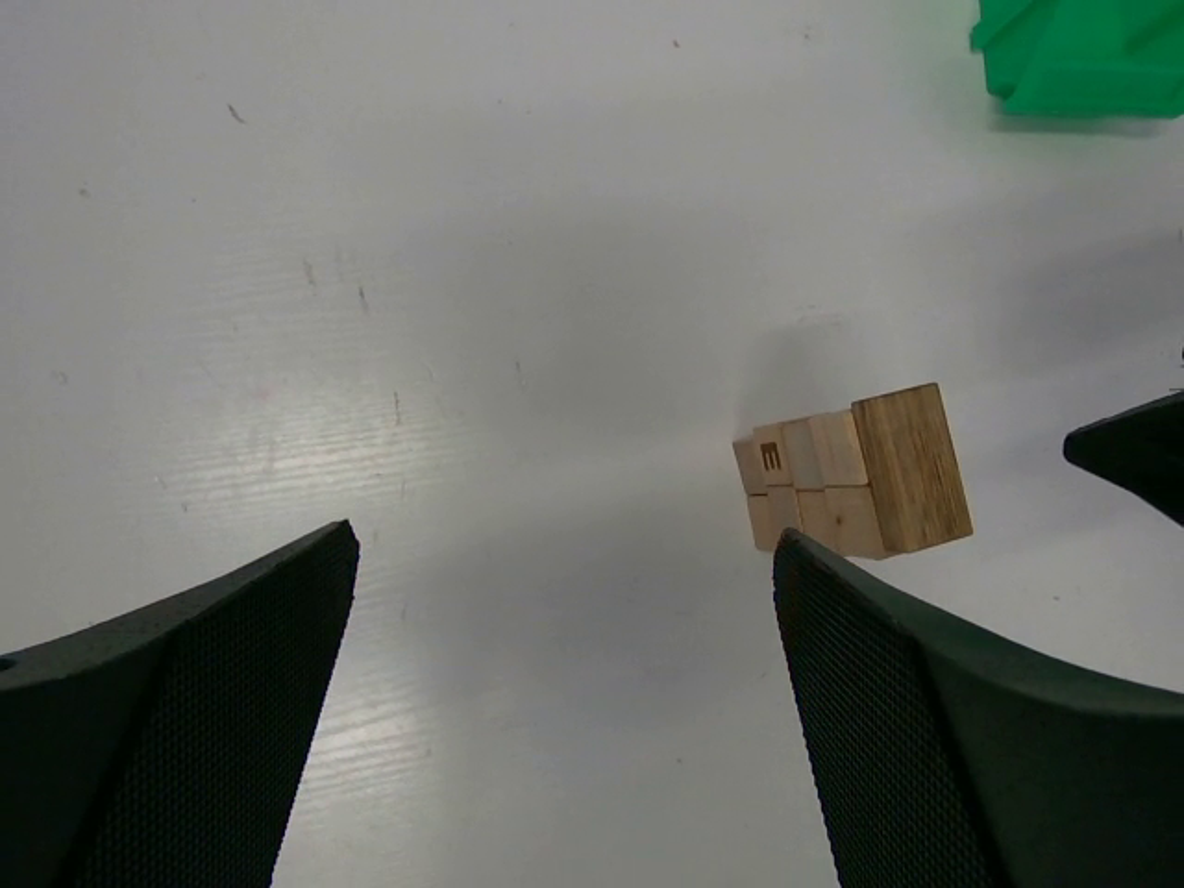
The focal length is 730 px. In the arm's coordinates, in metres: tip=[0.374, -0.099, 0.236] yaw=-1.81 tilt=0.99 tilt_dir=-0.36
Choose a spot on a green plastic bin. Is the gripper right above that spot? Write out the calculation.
Green plastic bin: pixel (1062, 56)
Where the gripper would land: (500, 526)
Offset right in the image ≈ 0.297 m
Offset up in the image ≈ 0.262 m
Image right, in the arm's axes = (cos(yaw), sin(yaw)) = (cos(-1.81), sin(-1.81)) = (-0.237, -0.972)
Image up, in the arm's axes = (-sin(yaw), cos(yaw)) = (0.972, -0.237)
Move = offset right · image right + offset up · image up = 0.297 · (-0.237, -0.972) + 0.262 · (0.972, -0.237) = (0.184, -0.351) m
New position = tip + move = (0.374, -0.099) + (0.184, -0.351) = (0.558, -0.450) m
Length of the move = √(0.184² + (-0.351)²) = 0.396 m
Lined up (within 0.02 m)? 0.396 ≥ 0.02, so no
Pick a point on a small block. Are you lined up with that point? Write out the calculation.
Small block: pixel (833, 430)
Where the gripper would land: (500, 526)
Offset right in the image ≈ 0.126 m
Offset up in the image ≈ 0.041 m
Image right, in the arm's axes = (cos(yaw), sin(yaw)) = (cos(-1.81), sin(-1.81)) = (-0.237, -0.972)
Image up, in the arm's axes = (-sin(yaw), cos(yaw)) = (0.972, -0.237)
Move = offset right · image right + offset up · image up = 0.126 · (-0.237, -0.972) + 0.041 · (0.972, -0.237) = (0.010, -0.132) m
New position = tip + move = (0.374, -0.099) + (0.010, -0.132) = (0.384, -0.231) m
Length of the move = √(0.010² + (-0.132)²) = 0.132 m
Lined up (within 0.02 m)? 0.132 ≥ 0.02, so no
